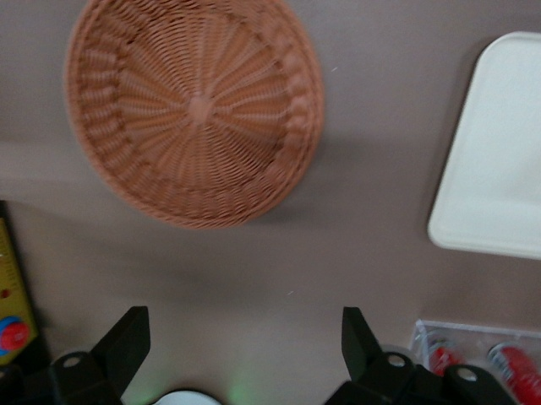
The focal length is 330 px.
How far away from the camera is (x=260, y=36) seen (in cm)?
36.6

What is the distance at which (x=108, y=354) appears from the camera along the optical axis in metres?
0.112

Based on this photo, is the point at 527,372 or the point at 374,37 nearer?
the point at 374,37

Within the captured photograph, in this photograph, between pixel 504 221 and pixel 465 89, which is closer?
pixel 465 89

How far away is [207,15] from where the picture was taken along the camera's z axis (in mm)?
367

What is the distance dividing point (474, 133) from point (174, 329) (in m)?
0.537

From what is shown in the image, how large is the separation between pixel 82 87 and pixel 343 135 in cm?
31.6

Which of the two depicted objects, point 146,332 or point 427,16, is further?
point 427,16

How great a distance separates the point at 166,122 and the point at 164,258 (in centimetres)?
21.0

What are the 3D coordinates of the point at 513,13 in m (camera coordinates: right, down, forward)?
(0.258, -0.208, 0.352)

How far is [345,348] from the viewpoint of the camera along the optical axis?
13.9 centimetres

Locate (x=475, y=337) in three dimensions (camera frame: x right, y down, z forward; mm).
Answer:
(318, 204, 510)

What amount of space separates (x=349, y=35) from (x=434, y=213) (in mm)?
252

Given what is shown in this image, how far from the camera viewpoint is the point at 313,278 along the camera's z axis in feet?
1.633

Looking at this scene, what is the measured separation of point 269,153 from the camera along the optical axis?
418 mm

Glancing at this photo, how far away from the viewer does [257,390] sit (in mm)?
597

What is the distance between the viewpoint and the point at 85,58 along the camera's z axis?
367 millimetres
